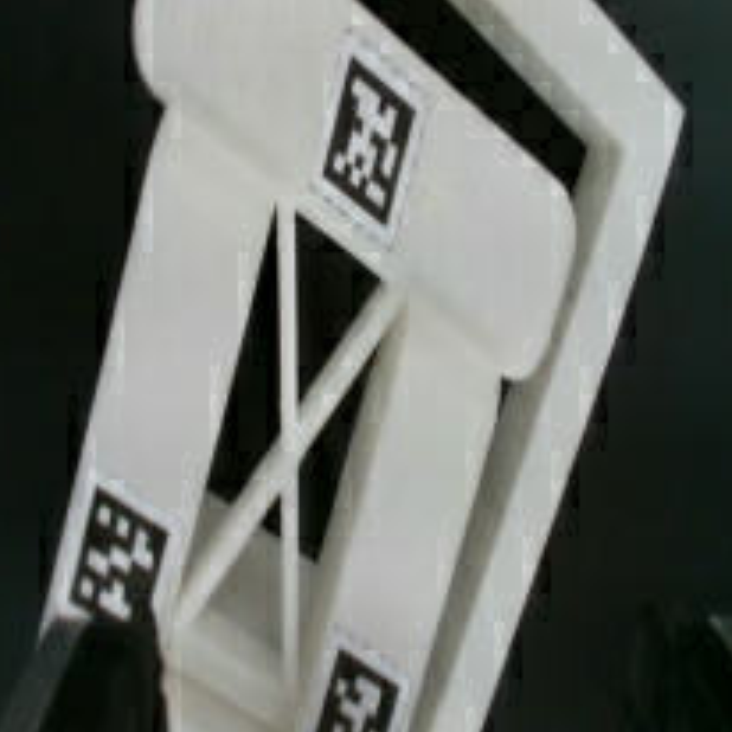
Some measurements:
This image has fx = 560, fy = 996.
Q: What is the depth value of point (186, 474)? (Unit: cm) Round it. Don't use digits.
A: Fifteen centimetres.
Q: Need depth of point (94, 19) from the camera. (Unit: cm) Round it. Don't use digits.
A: Twenty-two centimetres.
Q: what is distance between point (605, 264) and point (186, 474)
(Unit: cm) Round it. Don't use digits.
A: Seventeen centimetres.
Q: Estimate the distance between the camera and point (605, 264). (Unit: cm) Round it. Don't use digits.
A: Twenty-three centimetres.
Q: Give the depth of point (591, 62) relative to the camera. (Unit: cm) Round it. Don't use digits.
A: Twenty-two centimetres.
